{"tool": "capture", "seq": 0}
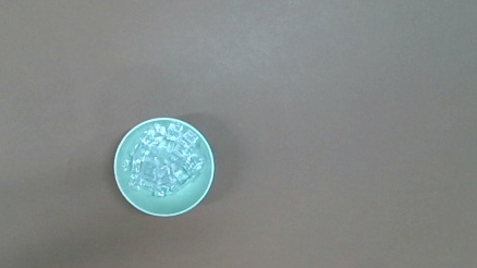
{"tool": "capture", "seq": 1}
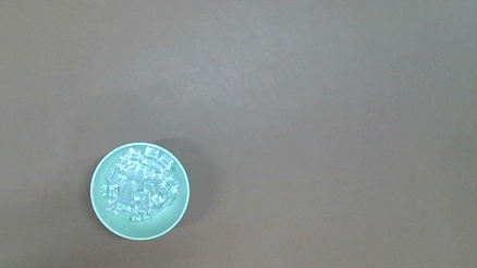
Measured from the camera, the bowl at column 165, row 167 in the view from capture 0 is 596 mm away.
